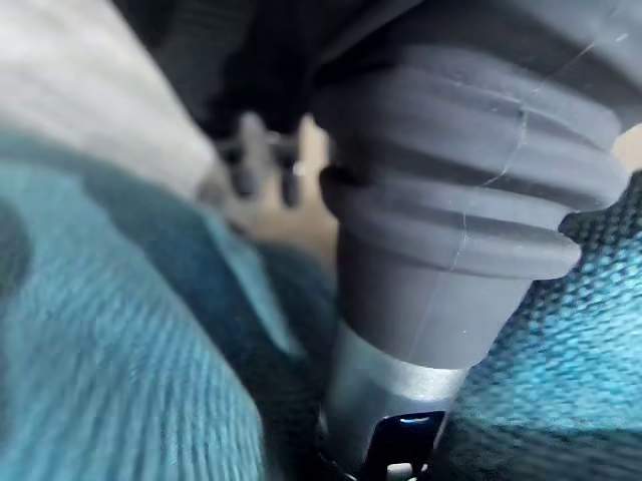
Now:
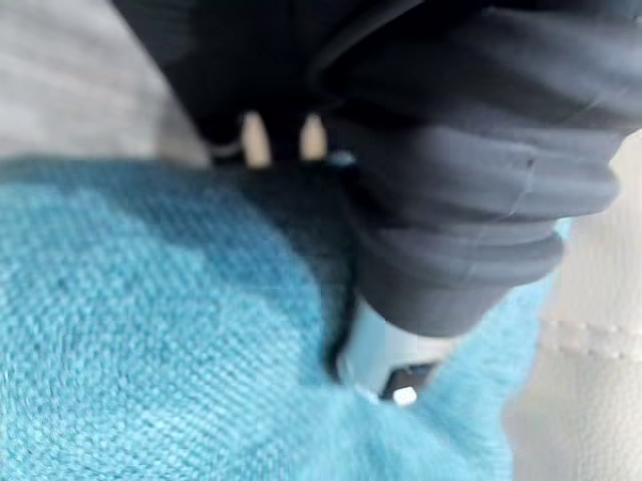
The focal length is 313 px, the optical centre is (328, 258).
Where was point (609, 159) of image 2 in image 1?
moved
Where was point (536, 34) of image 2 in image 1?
out of view
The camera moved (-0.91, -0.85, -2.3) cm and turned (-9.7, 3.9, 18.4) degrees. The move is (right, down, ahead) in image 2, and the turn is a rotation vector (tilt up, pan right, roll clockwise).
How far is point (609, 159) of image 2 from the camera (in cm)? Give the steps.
Match in image 1: it moved, so can't triangulate
Depth by eye ~ 7.5 cm
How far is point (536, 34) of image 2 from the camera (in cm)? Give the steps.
Match in image 1: out of view, so can't triangulate
Depth by eye ~ 6.8 cm
